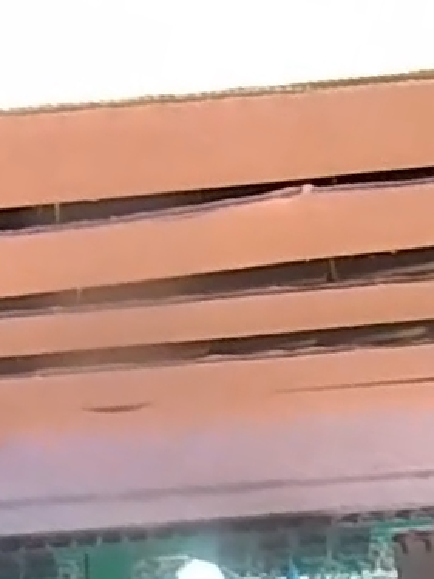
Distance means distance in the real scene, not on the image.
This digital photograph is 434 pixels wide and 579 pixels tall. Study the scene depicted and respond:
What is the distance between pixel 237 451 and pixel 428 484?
7.1 centimetres

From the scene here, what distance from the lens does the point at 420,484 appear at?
1.122ft

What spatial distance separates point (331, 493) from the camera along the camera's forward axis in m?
0.344

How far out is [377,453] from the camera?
13.32 inches

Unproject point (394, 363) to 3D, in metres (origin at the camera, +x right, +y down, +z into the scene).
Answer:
(0.059, 0.025, 0.314)

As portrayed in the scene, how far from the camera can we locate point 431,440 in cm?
33.4

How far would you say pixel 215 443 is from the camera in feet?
1.096

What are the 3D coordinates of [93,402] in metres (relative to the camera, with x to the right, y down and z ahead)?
(-0.042, 0.038, 0.314)

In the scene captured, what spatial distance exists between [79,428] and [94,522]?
0.139 feet

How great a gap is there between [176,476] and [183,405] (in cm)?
3.0

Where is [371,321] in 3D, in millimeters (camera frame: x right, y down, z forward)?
(47, 10, 289)

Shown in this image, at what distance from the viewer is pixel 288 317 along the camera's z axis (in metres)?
0.288

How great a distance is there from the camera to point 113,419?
1.058ft

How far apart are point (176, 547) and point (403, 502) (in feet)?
0.278

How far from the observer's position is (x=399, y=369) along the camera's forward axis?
1.033 ft

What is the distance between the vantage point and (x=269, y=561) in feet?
1.093
